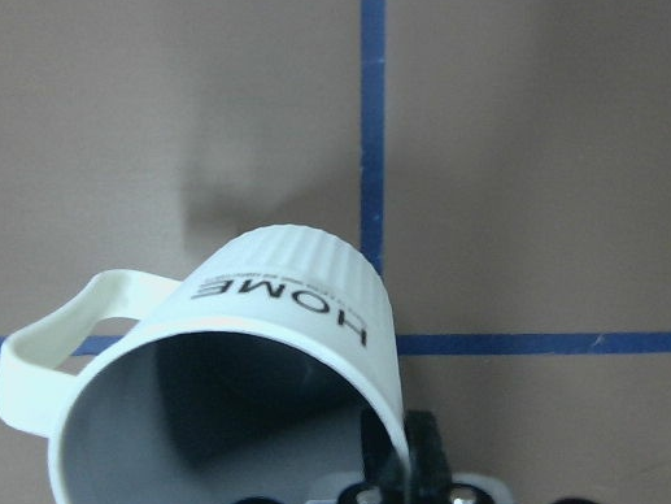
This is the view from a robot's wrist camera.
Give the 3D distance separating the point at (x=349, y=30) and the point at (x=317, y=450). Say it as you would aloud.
Sixteen centimetres.
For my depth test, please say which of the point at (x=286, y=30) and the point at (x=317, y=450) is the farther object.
The point at (x=286, y=30).
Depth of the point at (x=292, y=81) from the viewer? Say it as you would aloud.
Twenty-five centimetres.
